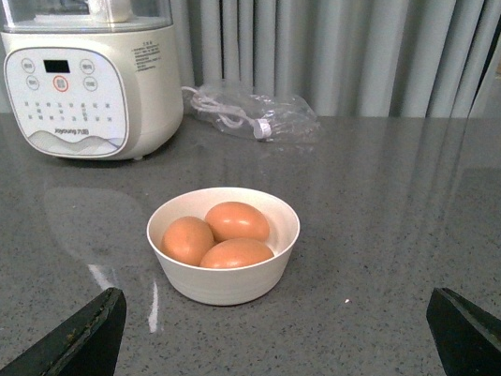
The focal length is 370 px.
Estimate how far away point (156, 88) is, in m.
0.48
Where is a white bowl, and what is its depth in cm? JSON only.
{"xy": [222, 271], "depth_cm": 24.2}
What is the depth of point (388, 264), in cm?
32.0
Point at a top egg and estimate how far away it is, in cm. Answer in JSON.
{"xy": [237, 220], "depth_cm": 30.9}
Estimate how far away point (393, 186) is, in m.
0.45
